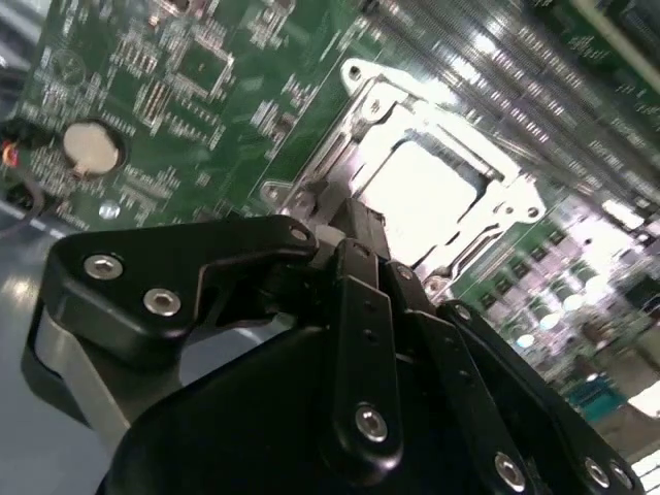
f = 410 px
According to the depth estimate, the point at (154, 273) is 7.6 cm from the camera.
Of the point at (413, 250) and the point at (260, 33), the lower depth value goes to the point at (260, 33).
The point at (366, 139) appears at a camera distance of 15.2 cm.
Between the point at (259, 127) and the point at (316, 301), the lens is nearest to the point at (316, 301).
